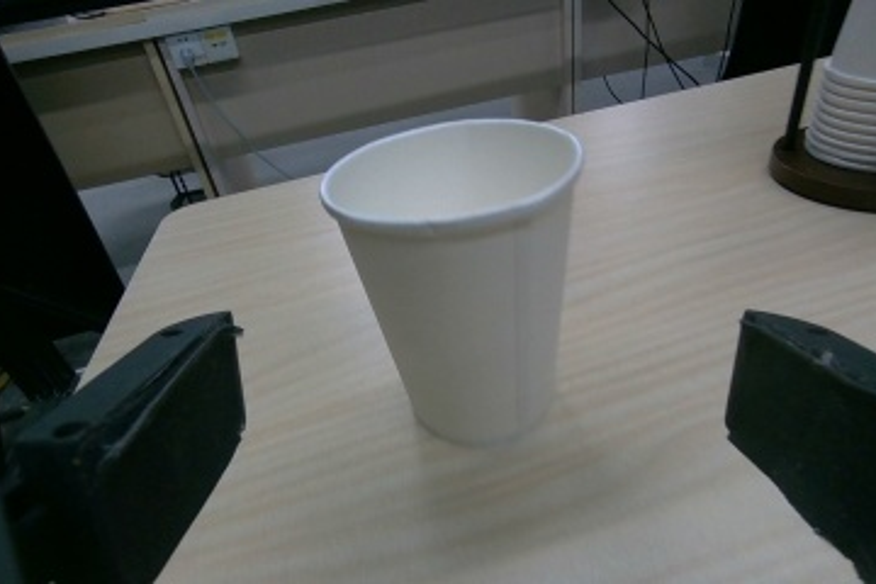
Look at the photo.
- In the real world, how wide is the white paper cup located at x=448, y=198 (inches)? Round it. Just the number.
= 2
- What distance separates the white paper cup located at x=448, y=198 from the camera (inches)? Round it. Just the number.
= 8
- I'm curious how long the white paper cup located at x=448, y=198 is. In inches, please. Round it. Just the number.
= 4
